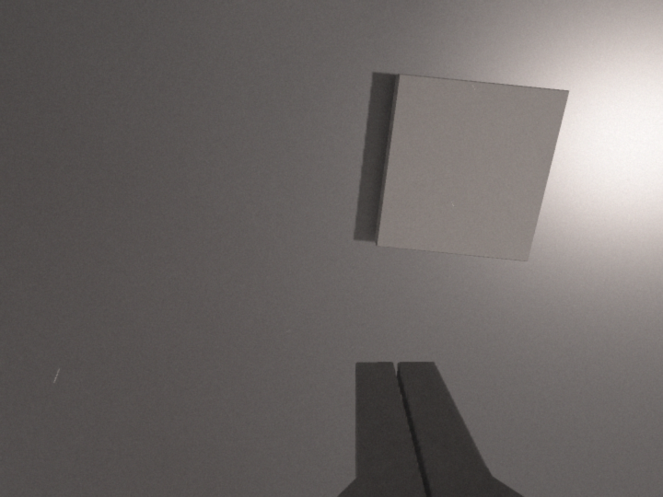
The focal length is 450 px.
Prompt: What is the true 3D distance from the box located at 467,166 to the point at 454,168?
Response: about 1.0 cm

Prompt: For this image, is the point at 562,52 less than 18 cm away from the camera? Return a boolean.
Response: false

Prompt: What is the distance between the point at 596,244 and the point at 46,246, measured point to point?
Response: about 47.7 cm

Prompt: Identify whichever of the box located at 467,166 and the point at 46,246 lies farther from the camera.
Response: the point at 46,246

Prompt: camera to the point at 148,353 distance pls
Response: about 42.7 cm

